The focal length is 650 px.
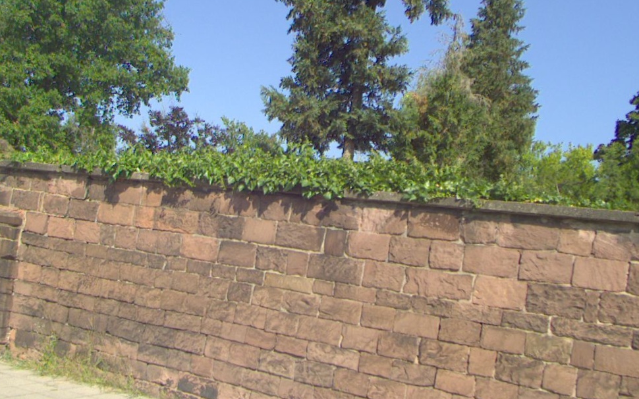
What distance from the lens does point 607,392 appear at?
4372 mm

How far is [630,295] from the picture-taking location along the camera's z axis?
4436mm

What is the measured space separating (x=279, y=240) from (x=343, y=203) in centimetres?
64

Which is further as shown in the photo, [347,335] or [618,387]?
[347,335]

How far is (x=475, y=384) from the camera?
15.4 ft

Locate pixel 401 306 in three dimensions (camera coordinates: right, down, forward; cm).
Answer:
(61, 79, 500)

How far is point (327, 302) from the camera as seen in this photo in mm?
5244

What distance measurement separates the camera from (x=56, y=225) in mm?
6480

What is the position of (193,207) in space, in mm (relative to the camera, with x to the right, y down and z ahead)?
(-1163, 74, 5879)

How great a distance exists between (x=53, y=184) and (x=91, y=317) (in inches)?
57.1

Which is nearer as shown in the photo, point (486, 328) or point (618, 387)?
point (618, 387)

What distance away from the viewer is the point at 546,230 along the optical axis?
4.68 metres

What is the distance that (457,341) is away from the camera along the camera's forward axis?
4.79m

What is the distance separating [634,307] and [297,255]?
2.43 meters

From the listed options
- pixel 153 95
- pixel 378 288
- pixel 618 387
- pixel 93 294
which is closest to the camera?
pixel 618 387

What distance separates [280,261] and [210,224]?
0.78 m

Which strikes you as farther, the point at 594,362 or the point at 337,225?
the point at 337,225

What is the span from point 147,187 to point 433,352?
3.04 meters

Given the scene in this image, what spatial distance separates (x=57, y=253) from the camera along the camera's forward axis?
21.1 feet

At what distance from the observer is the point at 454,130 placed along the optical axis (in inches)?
842

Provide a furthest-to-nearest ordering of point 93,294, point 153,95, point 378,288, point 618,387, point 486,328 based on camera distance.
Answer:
point 153,95 → point 93,294 → point 378,288 → point 486,328 → point 618,387

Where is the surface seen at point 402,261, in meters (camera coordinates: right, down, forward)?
(0.62, 0.46, 5.03)

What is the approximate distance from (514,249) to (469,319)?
569 millimetres
